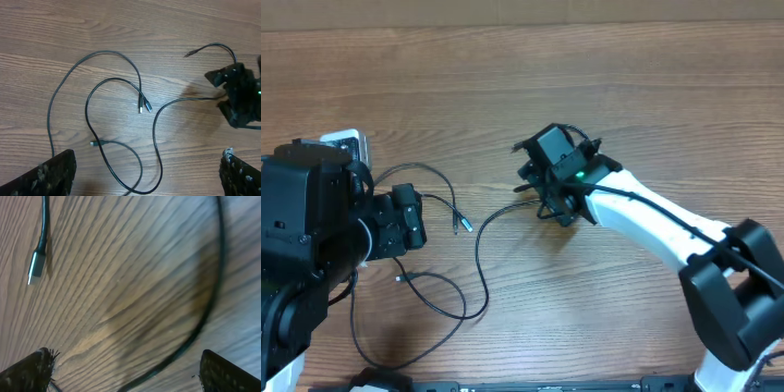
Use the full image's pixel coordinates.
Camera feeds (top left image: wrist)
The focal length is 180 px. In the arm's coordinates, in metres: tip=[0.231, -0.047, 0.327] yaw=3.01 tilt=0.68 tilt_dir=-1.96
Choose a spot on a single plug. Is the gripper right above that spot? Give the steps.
Single plug: at (94, 143)
Where the gripper would land: (121, 139)
Offset right in the image ≈ -0.060 m
Offset up in the image ≈ -0.010 m
Image right, in the arm's axes = (cos(yaw), sin(yaw)) = (cos(3.01), sin(3.01)) = (-0.991, 0.131)
Image up, in the arm's axes = (-sin(yaw), cos(yaw)) = (-0.131, -0.991)
Move = offset right × image right + offset up × image up = -0.060 × (-0.991, 0.131) + (-0.010) × (-0.131, -0.991) = (0.061, 0.002) m
Target = tip + move = (0.231, -0.047) + (0.061, 0.002) = (0.292, -0.045) m
Length of the move = √(0.061² + 0.002²) = 0.061 m
Lined up (within 0.02 m)? 0.061 ≥ 0.02, so no
